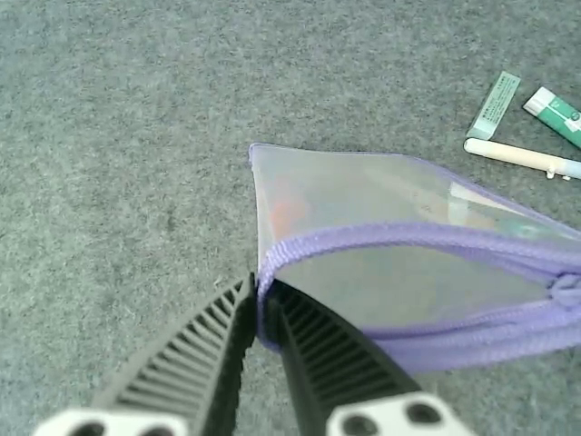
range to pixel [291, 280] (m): 0.276
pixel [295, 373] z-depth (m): 0.093
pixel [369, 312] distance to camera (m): 0.266
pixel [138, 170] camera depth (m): 0.319
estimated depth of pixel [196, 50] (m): 0.357
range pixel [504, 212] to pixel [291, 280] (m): 0.165
